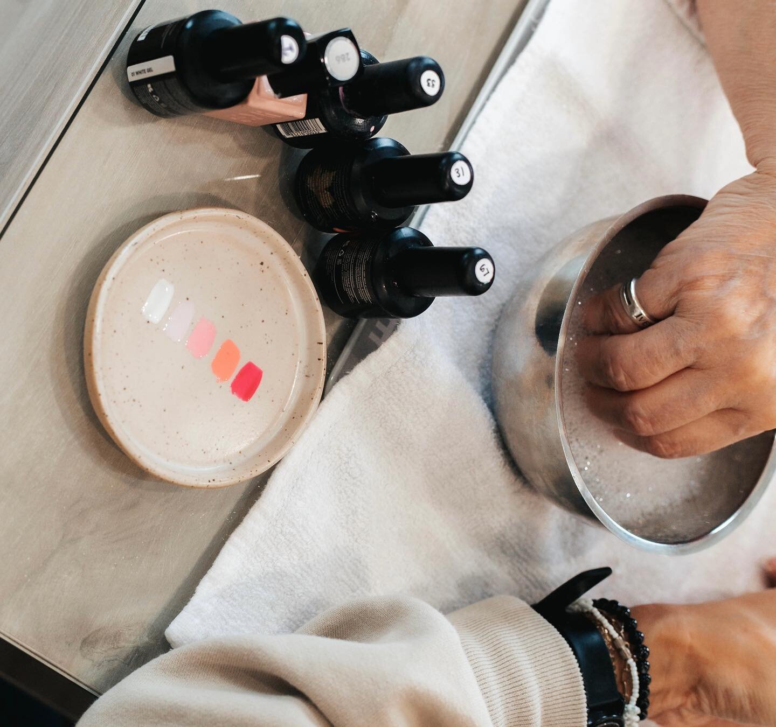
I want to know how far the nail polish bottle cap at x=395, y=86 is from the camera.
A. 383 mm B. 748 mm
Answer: A. 383 mm
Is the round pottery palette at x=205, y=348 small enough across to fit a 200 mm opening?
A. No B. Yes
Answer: B. Yes
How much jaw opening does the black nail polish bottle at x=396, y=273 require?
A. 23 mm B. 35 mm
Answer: B. 35 mm
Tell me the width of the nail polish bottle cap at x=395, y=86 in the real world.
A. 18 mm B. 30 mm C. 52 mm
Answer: A. 18 mm
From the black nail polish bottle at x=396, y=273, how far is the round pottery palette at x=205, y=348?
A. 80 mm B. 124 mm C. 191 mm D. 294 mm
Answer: A. 80 mm
